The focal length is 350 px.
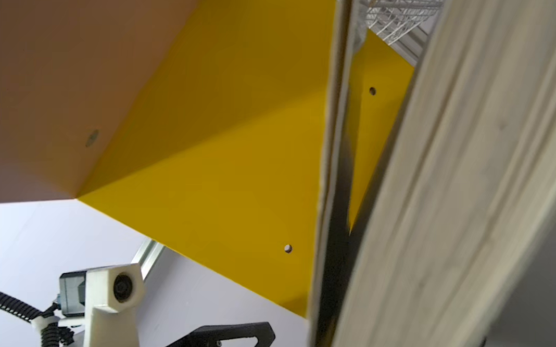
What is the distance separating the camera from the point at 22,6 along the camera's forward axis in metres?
0.117

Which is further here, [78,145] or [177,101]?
[177,101]

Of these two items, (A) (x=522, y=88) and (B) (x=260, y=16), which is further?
(B) (x=260, y=16)

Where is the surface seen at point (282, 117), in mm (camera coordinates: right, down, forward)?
(6, -36, 257)

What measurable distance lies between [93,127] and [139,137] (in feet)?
0.126

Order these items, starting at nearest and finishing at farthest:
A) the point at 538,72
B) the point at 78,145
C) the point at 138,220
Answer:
the point at 538,72 → the point at 78,145 → the point at 138,220

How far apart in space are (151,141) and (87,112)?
0.056 m

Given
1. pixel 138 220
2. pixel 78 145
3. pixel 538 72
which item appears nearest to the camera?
pixel 538 72

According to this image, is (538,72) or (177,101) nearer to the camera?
(538,72)

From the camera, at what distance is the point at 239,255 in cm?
24.6

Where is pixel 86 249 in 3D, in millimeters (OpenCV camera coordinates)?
(-292, 115, 602)

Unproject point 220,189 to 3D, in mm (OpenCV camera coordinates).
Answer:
(-36, 11, 247)

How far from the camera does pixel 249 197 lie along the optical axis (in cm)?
25.0

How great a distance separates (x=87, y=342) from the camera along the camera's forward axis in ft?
0.872

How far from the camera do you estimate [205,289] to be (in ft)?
2.006

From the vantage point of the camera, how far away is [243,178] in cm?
25.0

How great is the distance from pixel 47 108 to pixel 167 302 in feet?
1.685

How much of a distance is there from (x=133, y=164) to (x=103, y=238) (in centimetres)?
41.7

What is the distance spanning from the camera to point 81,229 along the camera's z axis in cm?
60.1

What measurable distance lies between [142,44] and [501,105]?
0.190 metres

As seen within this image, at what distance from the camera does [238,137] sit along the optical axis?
0.824 feet

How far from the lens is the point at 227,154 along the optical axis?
0.250 metres

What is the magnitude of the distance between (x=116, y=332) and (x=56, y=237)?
38.4 centimetres
